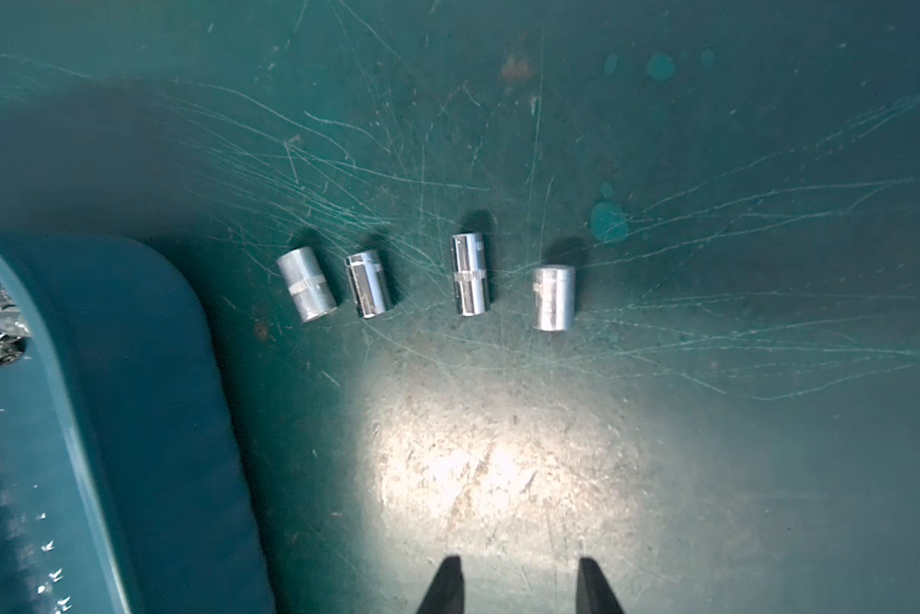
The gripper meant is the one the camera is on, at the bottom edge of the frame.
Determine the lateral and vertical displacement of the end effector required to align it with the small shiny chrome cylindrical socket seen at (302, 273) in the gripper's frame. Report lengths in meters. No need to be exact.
Left: 0.07 m / up: 0.03 m.

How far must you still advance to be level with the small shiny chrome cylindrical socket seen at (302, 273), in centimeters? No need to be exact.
Around 10 cm.

